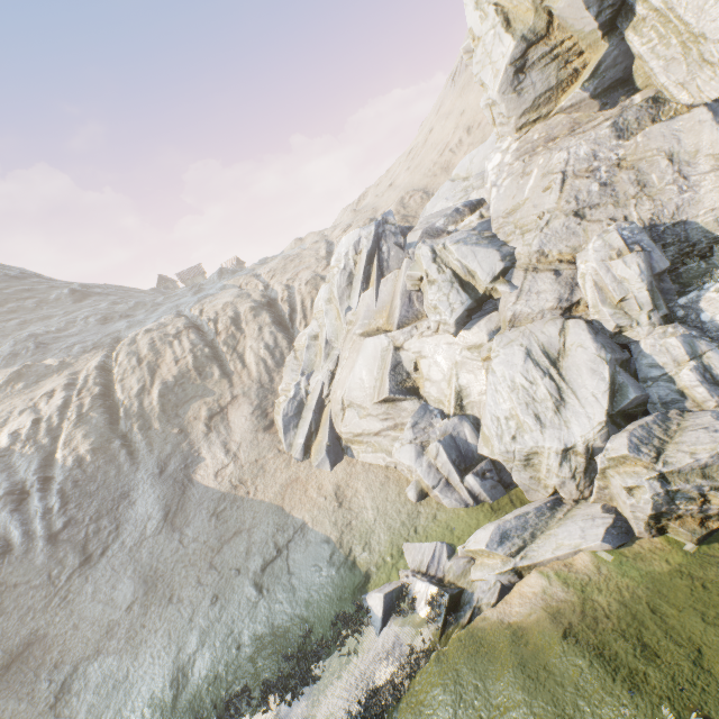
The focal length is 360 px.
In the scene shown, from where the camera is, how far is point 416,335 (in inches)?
767

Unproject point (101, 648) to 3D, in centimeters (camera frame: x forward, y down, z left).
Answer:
(1530, 1231, 1097)

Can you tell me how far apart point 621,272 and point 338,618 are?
15.8 meters

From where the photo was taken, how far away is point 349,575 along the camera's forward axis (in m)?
14.1

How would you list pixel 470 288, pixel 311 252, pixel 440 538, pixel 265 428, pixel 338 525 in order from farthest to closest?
1. pixel 311 252
2. pixel 265 428
3. pixel 470 288
4. pixel 338 525
5. pixel 440 538

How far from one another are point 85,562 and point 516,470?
2203cm

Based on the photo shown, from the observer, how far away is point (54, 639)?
15992mm

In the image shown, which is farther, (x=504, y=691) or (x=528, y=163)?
(x=528, y=163)

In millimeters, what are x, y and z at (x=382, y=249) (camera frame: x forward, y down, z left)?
(23750, -7236, -1521)

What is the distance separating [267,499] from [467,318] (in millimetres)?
14223

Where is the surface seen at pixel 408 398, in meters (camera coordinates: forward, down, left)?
(18.48, 1.99, -2.51)

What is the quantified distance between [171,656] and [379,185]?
69.2m

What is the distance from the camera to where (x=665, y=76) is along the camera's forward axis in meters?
14.4

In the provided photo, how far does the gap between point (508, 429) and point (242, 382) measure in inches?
852

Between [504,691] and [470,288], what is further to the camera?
[470,288]

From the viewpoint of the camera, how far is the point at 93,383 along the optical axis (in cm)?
3272

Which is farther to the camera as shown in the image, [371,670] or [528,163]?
[528,163]

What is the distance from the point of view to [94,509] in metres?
21.6

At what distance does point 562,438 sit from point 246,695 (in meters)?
13.3

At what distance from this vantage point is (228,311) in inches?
1500

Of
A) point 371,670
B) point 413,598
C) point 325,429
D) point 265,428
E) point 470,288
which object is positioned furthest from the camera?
point 265,428

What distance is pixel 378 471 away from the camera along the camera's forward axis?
18234 mm

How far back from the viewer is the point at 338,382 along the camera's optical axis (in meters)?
22.2
